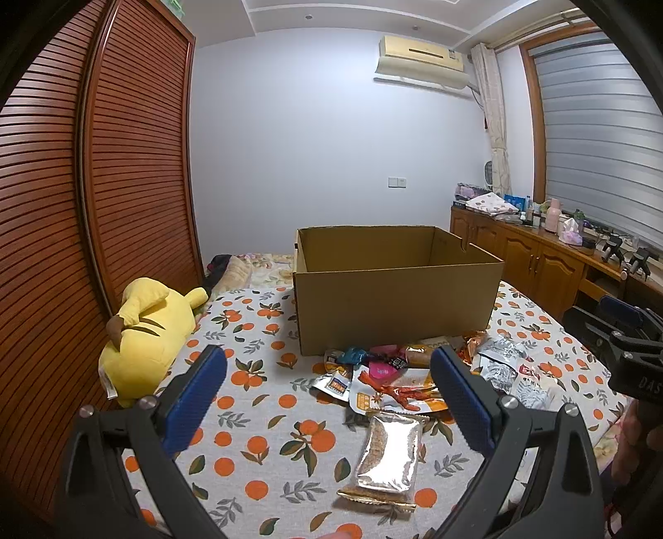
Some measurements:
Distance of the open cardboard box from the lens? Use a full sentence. The camera's distance to the open cardboard box comes out to 31.3 cm.
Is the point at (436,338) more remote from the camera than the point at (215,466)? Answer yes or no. yes
